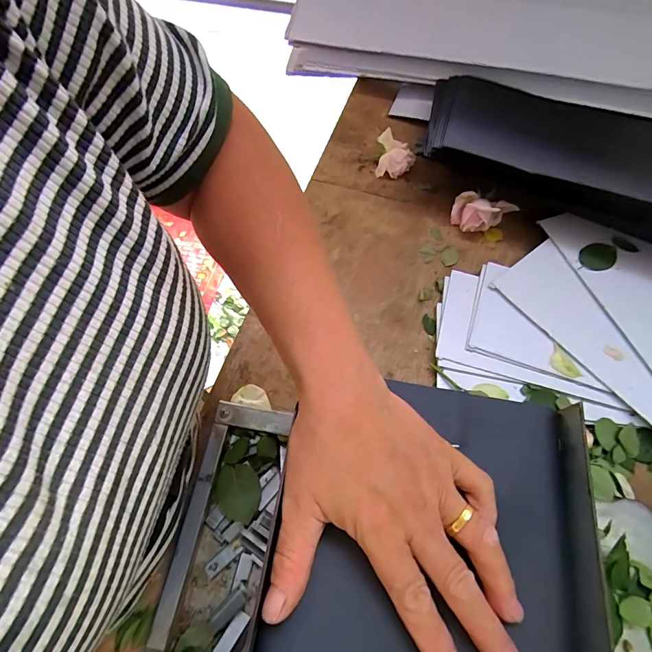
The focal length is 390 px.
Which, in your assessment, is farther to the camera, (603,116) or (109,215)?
(603,116)

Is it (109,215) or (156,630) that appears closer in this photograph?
(109,215)

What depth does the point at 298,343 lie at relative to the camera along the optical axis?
0.725ft

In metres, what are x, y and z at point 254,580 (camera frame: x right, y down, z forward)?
(-0.061, 0.220, 0.339)

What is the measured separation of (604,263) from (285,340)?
1.429 ft

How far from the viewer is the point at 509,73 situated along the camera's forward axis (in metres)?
0.58

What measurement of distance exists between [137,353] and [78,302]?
1.36 inches

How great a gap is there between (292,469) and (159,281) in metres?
0.12

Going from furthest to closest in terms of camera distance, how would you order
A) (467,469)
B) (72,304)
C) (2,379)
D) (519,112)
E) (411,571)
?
(519,112) > (467,469) > (411,571) > (72,304) > (2,379)

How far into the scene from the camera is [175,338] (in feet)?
0.67

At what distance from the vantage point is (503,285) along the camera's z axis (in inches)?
18.05

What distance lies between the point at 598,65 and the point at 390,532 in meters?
0.82

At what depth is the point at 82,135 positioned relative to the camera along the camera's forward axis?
16.6 centimetres

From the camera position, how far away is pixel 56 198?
0.16 metres

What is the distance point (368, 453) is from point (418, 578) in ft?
0.21

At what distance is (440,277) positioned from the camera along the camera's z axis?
1.588 ft

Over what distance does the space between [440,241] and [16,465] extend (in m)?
0.48

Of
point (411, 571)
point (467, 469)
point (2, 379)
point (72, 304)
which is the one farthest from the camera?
point (467, 469)

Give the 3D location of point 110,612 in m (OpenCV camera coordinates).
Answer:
(-0.094, 0.124, 0.170)

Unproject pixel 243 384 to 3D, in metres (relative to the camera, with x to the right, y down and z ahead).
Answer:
(-0.088, 0.063, 0.423)

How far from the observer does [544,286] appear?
45.2cm

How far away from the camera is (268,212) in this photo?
24.8 cm

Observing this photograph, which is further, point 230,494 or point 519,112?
point 519,112
